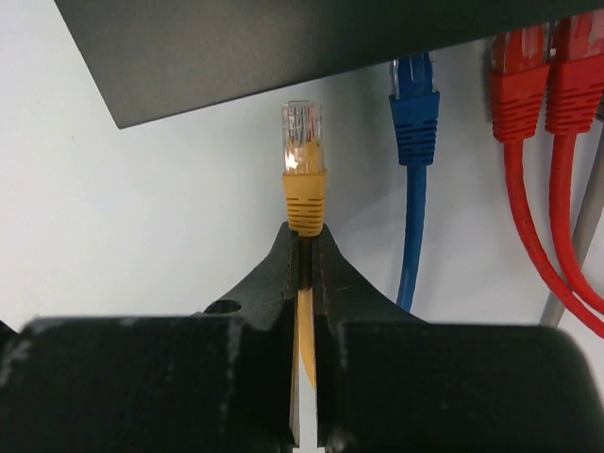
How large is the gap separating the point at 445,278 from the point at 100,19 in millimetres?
142

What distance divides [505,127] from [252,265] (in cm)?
10.2

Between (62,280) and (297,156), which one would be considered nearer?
(297,156)

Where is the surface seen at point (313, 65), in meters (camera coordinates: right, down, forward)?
(0.002, -0.038, 0.087)

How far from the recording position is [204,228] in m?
0.14

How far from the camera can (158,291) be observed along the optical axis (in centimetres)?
15.9

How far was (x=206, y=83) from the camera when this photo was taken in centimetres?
9.1

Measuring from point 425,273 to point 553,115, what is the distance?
0.235ft

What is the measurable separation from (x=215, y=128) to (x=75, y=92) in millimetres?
49

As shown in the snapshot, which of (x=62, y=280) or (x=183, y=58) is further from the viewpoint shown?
(x=62, y=280)

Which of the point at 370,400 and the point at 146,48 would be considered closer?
the point at 370,400

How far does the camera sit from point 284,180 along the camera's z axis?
10.9 centimetres

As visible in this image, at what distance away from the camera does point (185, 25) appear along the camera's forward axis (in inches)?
3.33

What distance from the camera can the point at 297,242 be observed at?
11.6 cm

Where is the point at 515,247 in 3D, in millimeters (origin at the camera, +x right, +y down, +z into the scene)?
(81, 7, 143)

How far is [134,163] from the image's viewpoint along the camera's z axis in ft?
0.44

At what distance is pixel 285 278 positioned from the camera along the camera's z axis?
3.52 inches

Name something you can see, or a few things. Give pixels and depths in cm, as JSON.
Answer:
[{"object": "blue plug", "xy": [413, 104], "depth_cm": 10.0}]
